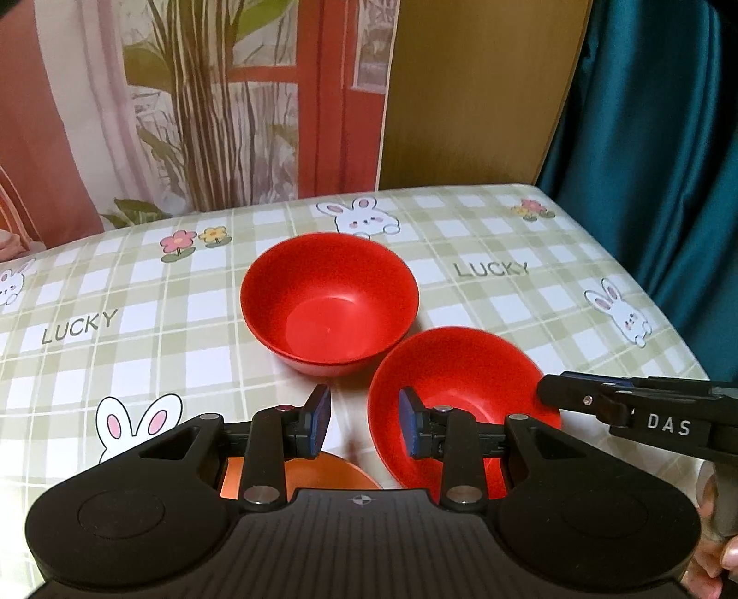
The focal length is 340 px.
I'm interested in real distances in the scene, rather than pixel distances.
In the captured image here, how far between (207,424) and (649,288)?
0.595 m

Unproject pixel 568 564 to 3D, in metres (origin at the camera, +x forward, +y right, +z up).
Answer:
(0.034, 0.031, -0.040)

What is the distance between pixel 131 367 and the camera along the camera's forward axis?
0.206 meters

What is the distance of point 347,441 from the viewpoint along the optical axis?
187 millimetres

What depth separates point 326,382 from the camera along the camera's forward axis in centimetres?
21.7

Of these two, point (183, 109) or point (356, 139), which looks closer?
point (183, 109)

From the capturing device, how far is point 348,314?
0.252m

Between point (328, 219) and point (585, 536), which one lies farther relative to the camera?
point (328, 219)

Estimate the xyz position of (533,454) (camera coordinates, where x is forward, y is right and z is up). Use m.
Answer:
(0.068, 0.040, -0.035)

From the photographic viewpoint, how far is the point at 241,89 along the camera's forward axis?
11.25 inches

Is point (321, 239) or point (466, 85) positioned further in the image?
point (466, 85)

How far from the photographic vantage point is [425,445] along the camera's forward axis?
94 mm

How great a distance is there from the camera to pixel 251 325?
183mm

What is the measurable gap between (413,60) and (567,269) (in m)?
0.295

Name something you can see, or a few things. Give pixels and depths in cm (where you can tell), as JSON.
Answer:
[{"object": "orange plate", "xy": [300, 475]}, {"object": "teal curtain", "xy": [655, 138]}, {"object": "table", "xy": [139, 286], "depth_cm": 26.2}, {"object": "brown board", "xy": [475, 92], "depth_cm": 36.3}]

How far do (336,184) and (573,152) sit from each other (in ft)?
1.270

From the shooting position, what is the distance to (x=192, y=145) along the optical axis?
31.7 centimetres

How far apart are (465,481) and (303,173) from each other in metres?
0.395
